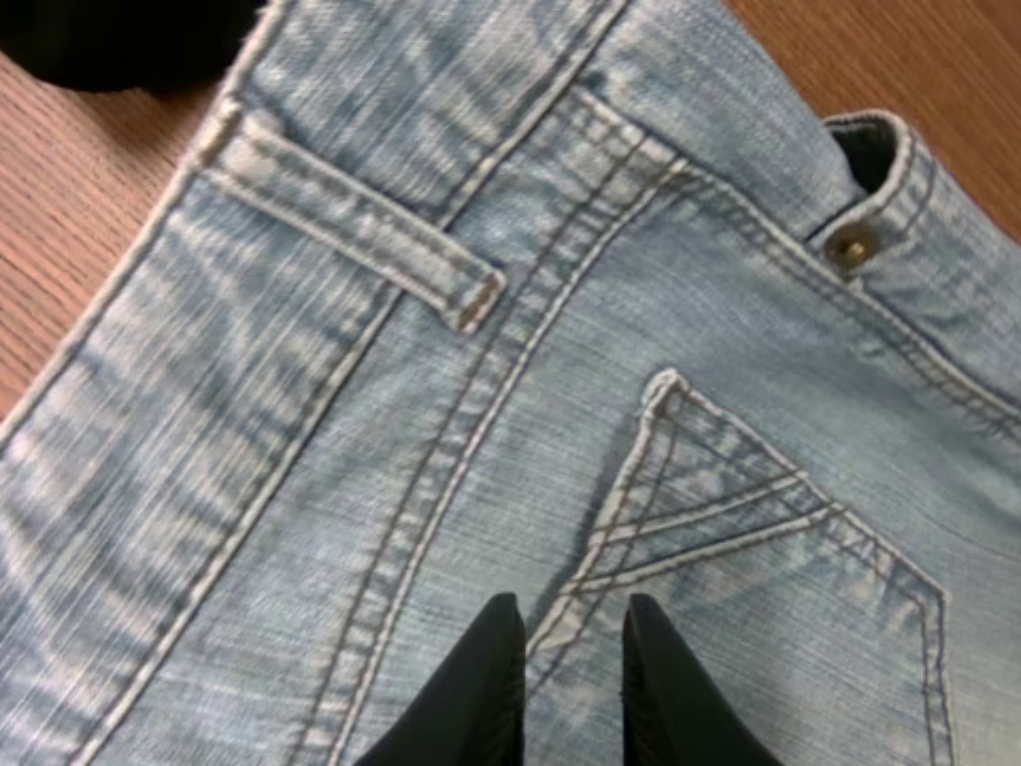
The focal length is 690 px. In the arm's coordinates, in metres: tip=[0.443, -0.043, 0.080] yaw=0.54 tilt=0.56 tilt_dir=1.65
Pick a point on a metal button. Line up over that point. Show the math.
Metal button: pixel (856, 252)
Where the gripper would land: (488, 530)
Offset right in the image: about 0.088 m
Offset up in the image: about 0.072 m
Image right, in the arm's axes = (cos(yaw), sin(yaw)) = (cos(0.54), sin(0.54)) = (0.858, 0.514)
Image up, in the arm's axes = (-sin(yaw), cos(yaw)) = (-0.514, 0.858)
Move = offset right * image right + offset up * image up = 0.088 * (0.858, 0.514) + 0.072 * (-0.514, 0.858) = (0.038, 0.107) m
Goal = tip + move = (0.443, -0.043) + (0.038, 0.107) = (0.481, 0.064) m
Distance to move = sqrt(0.038^2 + 0.107^2) = 0.114 m
Lined up before moving (within 0.02 m)? 0.114 >= 0.02, so no
